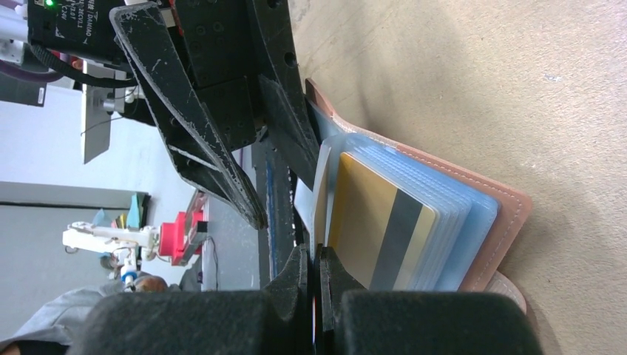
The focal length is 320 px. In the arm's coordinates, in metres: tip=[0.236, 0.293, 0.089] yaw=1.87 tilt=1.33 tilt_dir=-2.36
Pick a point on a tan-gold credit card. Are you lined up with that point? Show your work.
Tan-gold credit card: at (381, 228)
Going straight down, the gripper lands at: (352, 260)
Error right in the image: about 0.025 m
Error up in the image: about 0.012 m
Image right, in the arm's axes = (cos(yaw), sin(yaw)) = (cos(1.87), sin(1.87)) = (-0.295, 0.956)
Image up, in the arm's axes = (-sin(yaw), cos(yaw)) = (-0.956, -0.295)
Move = error right * image right + error up * image up = 0.025 * (-0.295, 0.956) + 0.012 * (-0.956, -0.295) = (-0.019, 0.020) m
New position = tip + move = (0.236, 0.293) + (-0.019, 0.020) = (0.217, 0.313) m
Length of the move = sqrt((-0.019)^2 + 0.020^2) = 0.028 m
Lined up (within 0.02 m)? 0.028 >= 0.02, so no
